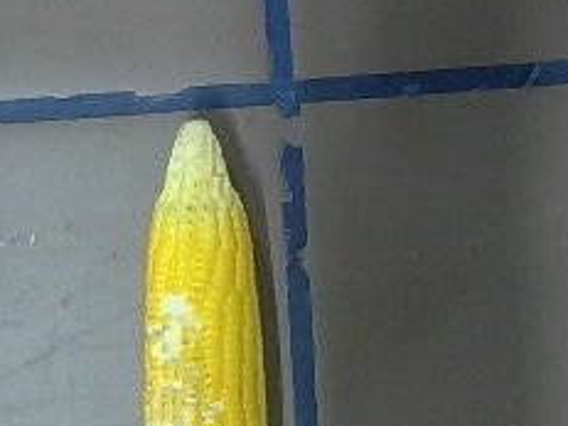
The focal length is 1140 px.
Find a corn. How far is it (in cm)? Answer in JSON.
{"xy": [207, 424], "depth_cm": 46.8}
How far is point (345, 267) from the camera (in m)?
0.50
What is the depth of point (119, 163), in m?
0.49
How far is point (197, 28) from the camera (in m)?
0.48
